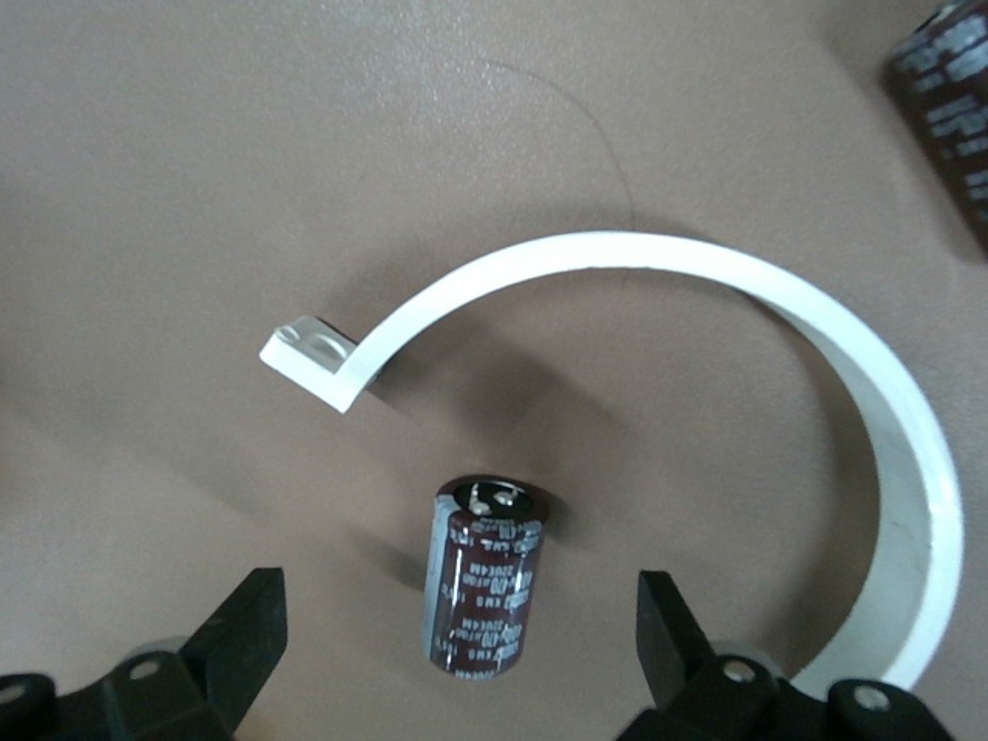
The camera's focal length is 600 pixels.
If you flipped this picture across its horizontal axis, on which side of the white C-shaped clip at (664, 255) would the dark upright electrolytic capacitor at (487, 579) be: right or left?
left
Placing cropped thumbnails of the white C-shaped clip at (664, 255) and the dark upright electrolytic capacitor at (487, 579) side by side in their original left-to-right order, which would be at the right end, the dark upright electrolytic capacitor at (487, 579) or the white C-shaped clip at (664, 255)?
the white C-shaped clip
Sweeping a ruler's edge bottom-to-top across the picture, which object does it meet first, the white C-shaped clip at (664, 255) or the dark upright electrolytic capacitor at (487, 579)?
the dark upright electrolytic capacitor
